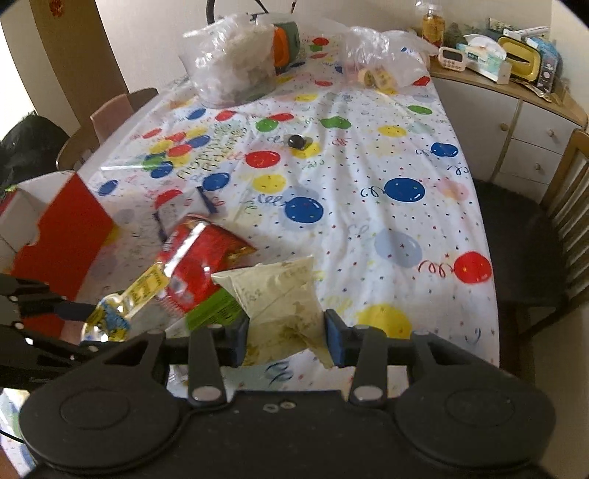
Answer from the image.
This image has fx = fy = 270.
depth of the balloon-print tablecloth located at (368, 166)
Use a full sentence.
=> From the viewpoint of this photo, the balloon-print tablecloth located at (368, 166) is 12.6 inches away.
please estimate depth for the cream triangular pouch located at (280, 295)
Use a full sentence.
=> The distance between the lens and the cream triangular pouch located at (280, 295) is 5.0 inches.
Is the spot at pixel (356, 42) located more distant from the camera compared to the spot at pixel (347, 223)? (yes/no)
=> Yes.
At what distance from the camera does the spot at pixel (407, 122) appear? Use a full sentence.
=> The range from the camera to the spot at pixel (407, 122) is 14.8 inches.
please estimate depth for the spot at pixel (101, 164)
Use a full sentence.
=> The distance between the camera and the spot at pixel (101, 164) comes out to 17.7 inches.
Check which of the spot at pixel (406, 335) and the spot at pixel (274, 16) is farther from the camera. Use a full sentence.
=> Comparing how far the spot at pixel (406, 335) and the spot at pixel (274, 16) are from the camera, the farther is the spot at pixel (274, 16).
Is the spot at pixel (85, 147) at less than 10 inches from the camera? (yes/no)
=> No.
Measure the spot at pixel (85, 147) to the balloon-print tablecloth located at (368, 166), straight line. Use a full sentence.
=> From the spot at pixel (85, 147) to the balloon-print tablecloth located at (368, 166) it is 32.4 inches.
